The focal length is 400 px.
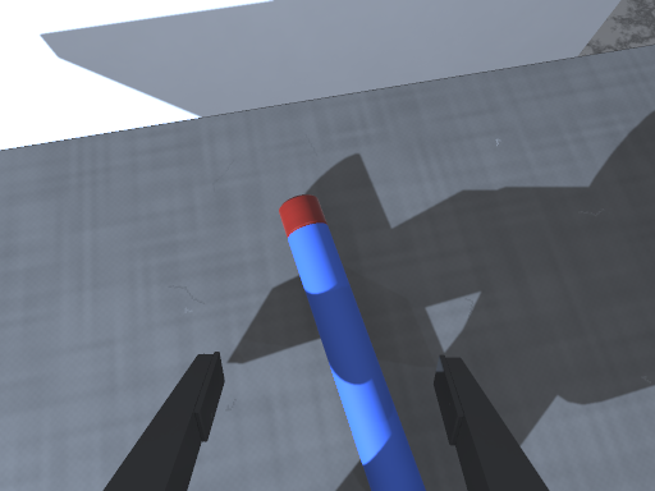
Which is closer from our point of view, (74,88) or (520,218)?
(520,218)

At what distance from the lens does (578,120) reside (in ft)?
0.561

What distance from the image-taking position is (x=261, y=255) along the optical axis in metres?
0.151

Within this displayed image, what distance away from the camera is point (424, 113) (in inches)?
6.77

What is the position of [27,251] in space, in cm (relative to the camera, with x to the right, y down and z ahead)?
(-11.4, 0.2, 15.1)

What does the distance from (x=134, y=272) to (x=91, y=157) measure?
0.055 meters

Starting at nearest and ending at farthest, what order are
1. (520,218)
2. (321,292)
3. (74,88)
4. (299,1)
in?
(321,292), (520,218), (299,1), (74,88)

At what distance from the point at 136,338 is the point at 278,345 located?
0.050m

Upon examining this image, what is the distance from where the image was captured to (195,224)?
0.507ft

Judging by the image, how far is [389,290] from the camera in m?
0.146

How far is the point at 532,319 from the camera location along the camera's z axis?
14.3cm

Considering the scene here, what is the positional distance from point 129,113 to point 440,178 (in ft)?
1.991

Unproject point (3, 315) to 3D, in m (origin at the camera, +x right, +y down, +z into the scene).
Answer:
(-0.116, 0.025, 0.143)

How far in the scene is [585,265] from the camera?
0.150 meters

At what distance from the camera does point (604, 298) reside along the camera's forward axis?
14.6 centimetres

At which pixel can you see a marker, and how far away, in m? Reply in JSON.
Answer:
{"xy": [349, 349], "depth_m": 0.124}

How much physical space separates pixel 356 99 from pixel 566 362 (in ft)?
0.431

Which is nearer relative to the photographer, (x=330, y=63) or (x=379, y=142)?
(x=379, y=142)
